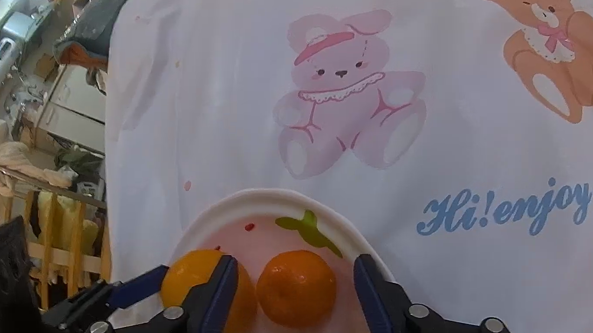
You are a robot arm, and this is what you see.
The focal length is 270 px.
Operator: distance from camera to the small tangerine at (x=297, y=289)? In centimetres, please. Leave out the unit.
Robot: 12.6
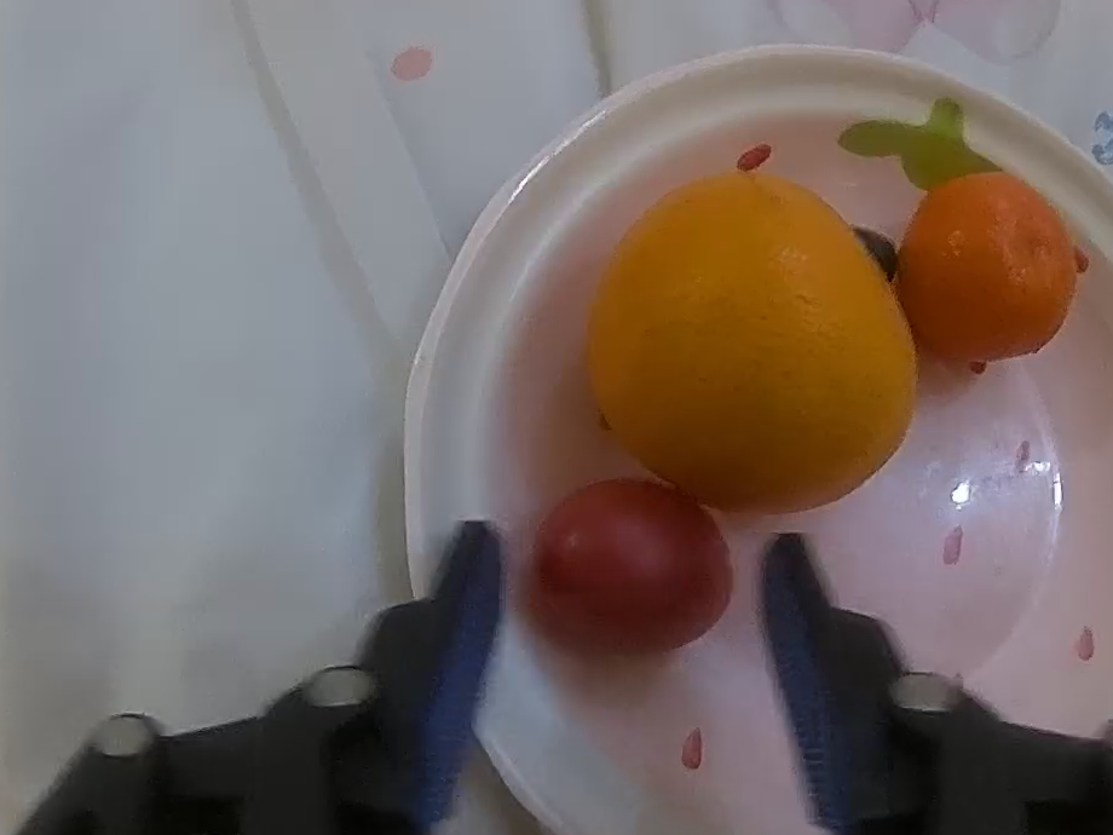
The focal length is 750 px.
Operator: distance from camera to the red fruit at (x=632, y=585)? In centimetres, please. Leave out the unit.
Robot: 12.0
